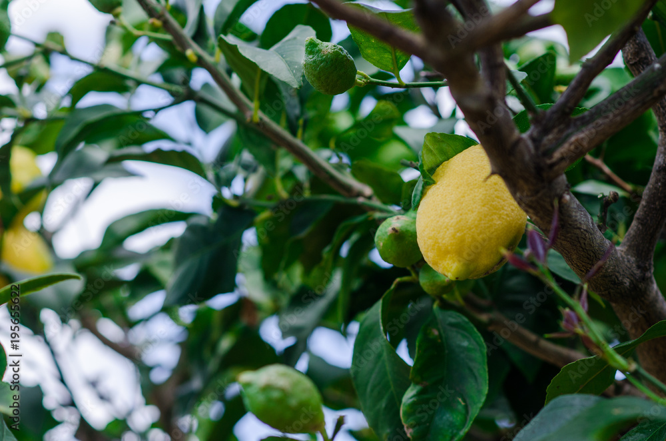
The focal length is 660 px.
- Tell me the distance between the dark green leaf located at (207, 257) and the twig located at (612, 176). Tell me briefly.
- Straight line: 29.3 centimeters.
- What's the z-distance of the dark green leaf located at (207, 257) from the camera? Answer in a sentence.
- That's 49.4 centimeters.
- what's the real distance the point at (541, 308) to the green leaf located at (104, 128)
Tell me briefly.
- Best guess: 35.9 centimeters.
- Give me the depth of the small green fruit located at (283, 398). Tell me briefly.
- Approximately 38.9 centimeters.
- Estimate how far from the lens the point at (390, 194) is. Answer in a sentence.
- It's 43.2 centimeters away.
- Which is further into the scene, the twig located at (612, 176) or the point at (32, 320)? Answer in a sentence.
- The point at (32, 320) is more distant.
